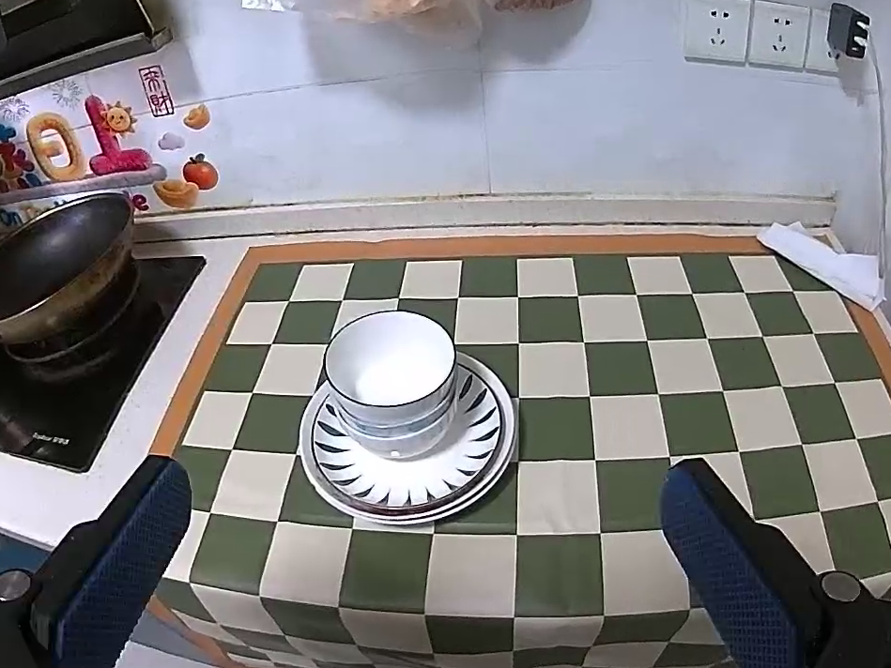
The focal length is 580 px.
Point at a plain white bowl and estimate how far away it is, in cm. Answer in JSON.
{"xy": [388, 364], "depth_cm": 50.3}
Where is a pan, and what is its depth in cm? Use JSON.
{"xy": [49, 271], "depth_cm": 75.5}
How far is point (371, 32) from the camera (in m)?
0.668
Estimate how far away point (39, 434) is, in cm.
60.3
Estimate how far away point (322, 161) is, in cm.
80.7
